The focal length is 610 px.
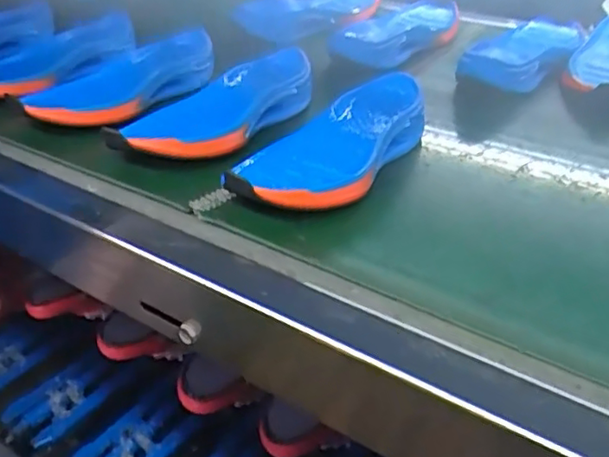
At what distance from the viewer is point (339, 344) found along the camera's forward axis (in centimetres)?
35.8

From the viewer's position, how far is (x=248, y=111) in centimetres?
56.4

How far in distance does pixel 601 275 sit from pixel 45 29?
69.1 cm

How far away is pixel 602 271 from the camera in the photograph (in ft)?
1.394

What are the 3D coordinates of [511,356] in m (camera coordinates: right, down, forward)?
(0.120, 0.074, 0.354)

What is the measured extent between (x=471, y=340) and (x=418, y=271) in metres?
0.072

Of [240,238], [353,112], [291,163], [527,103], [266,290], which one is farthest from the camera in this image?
[527,103]

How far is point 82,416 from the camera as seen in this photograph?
0.825 metres

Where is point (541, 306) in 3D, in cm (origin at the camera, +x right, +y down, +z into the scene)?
(15.0, 5.0, 38.8)

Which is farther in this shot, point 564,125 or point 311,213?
point 564,125

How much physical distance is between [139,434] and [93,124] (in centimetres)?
40.6

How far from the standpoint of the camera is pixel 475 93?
66.6 cm

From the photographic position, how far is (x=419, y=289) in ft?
1.333

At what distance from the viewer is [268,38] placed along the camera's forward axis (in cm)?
91.2

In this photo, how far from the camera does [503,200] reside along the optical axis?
1.645 feet

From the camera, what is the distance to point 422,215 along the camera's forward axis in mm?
484

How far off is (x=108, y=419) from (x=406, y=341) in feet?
1.988

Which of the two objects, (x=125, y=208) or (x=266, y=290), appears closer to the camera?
(x=266, y=290)

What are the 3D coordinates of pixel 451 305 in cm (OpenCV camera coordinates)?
(9.4, 4.9, 39.2)

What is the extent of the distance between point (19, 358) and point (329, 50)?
2.032 feet

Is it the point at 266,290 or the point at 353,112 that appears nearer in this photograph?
the point at 266,290

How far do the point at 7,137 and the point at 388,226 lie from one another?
0.390 metres

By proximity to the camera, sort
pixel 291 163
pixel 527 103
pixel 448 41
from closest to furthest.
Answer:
pixel 291 163, pixel 527 103, pixel 448 41
